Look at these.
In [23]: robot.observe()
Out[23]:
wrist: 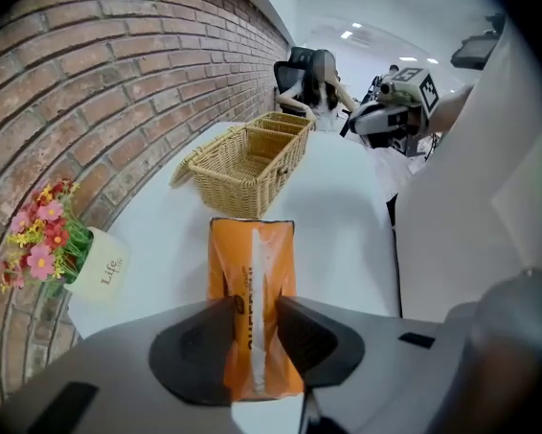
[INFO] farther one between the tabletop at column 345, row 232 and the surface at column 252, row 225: the tabletop at column 345, row 232
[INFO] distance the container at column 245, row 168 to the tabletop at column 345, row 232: 25 cm
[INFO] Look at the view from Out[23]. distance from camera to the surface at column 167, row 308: 15 cm
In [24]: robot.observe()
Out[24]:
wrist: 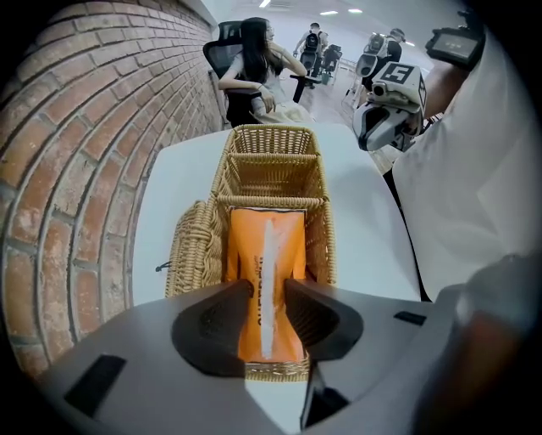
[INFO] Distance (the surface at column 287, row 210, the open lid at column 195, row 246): 10 cm
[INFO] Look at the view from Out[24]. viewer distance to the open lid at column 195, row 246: 11 cm
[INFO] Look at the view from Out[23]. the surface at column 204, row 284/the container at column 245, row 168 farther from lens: the container at column 245, row 168
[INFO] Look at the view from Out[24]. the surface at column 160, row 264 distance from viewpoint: 19 cm
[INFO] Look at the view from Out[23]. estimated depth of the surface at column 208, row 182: 21 cm
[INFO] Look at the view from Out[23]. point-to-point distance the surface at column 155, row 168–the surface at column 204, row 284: 37 cm
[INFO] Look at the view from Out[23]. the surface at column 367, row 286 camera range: 19 cm
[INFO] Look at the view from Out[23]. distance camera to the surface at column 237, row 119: 77 cm
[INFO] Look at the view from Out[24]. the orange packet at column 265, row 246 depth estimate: 12 cm
